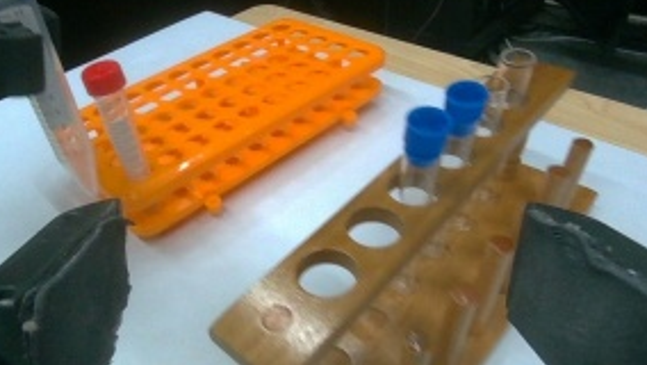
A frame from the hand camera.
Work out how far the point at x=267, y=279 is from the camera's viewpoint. 17.9 cm
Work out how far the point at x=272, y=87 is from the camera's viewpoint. 36.5 cm
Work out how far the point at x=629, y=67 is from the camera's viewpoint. 175.3 cm
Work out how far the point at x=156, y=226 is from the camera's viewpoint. 29.8 cm
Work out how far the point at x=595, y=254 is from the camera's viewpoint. 7.8 cm
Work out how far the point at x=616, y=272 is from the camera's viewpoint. 7.4 cm
